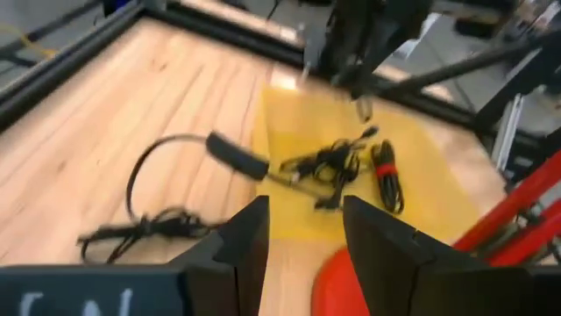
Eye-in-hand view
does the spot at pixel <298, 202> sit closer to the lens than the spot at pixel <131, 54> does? Yep
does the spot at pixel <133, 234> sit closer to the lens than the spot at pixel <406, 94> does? Yep
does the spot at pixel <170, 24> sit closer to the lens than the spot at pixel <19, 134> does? Nope
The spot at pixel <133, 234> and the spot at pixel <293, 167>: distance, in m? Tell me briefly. Close to 0.196 m.
